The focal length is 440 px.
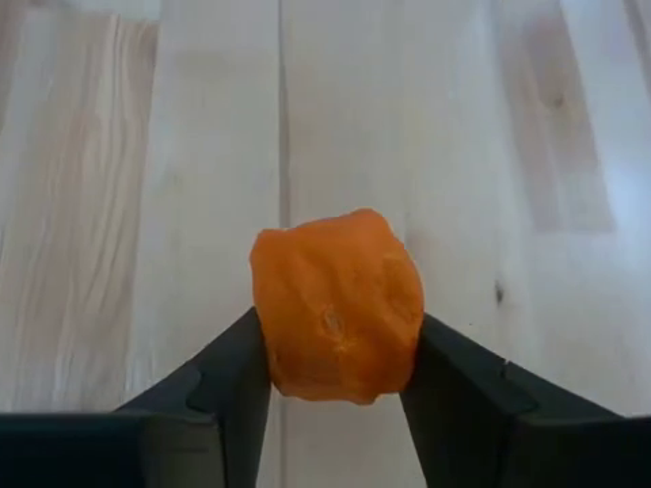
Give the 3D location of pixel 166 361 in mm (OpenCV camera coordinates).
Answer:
(-45, 33, 122)

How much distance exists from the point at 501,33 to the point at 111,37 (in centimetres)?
15.8

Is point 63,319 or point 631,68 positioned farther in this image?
point 631,68

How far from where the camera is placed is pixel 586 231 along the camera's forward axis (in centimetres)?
17.4

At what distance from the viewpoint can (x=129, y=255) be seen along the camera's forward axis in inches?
5.02

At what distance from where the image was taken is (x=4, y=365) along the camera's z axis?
0.111m

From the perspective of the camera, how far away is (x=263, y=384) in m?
0.085

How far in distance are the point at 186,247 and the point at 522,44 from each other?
168 mm

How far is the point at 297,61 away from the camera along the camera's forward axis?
0.536 feet

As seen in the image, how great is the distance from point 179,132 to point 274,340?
88 millimetres

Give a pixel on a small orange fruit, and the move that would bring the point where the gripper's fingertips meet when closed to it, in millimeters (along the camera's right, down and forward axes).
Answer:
[335, 323], offset (-1, -5, -23)

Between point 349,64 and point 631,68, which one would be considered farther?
point 631,68

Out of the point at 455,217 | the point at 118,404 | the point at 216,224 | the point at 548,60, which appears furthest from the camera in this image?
the point at 548,60

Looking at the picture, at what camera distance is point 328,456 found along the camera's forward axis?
4.94 inches

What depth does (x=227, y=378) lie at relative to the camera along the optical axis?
0.218ft

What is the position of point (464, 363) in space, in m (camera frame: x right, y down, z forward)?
(0.023, 0.020, 0.075)

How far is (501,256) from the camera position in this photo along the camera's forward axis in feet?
0.526

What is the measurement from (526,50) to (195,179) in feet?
0.504
